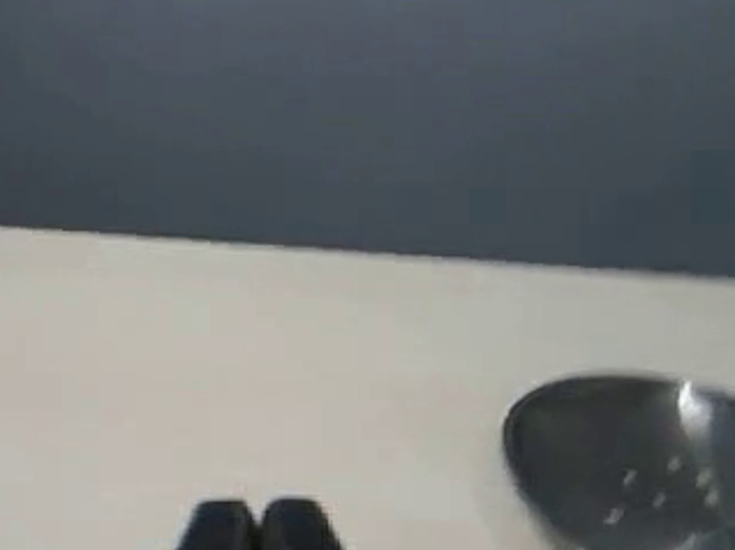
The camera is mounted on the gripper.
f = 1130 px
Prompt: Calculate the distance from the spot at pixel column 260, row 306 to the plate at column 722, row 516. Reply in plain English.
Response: Straight line: 26.0 cm.

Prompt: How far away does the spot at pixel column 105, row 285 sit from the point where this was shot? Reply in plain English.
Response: Depth: 63.0 cm.

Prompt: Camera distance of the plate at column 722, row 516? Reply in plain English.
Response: 52.8 cm from the camera.

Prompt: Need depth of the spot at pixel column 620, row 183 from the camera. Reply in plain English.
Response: I'd say 99.5 cm.

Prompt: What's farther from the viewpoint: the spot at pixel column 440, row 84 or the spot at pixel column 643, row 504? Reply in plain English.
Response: The spot at pixel column 440, row 84 is the farther one.

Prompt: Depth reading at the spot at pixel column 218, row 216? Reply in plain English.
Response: 93.5 cm or so.

